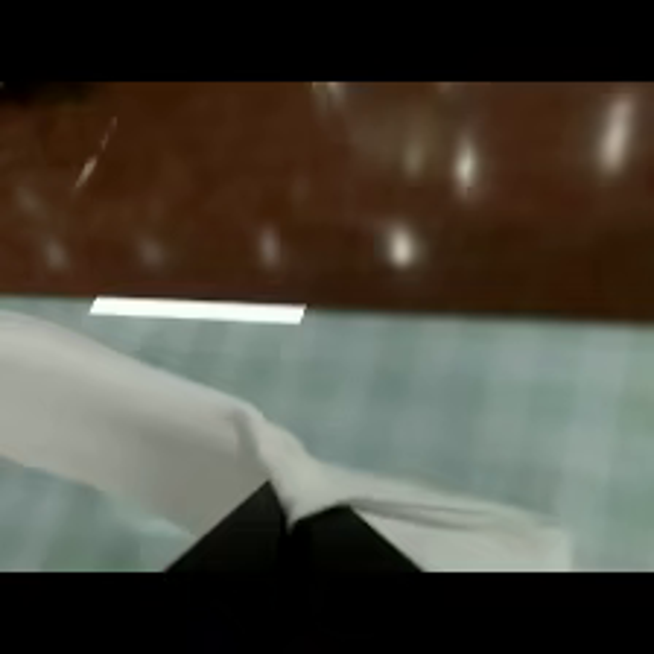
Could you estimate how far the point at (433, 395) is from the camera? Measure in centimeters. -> approx. 64 cm
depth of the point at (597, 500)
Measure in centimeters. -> approx. 55 cm
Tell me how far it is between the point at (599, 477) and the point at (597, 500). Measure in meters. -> approx. 0.02 m
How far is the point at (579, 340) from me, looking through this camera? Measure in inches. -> approx. 24 in
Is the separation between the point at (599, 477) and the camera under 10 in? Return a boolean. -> false
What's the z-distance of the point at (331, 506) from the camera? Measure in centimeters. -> approx. 17 cm
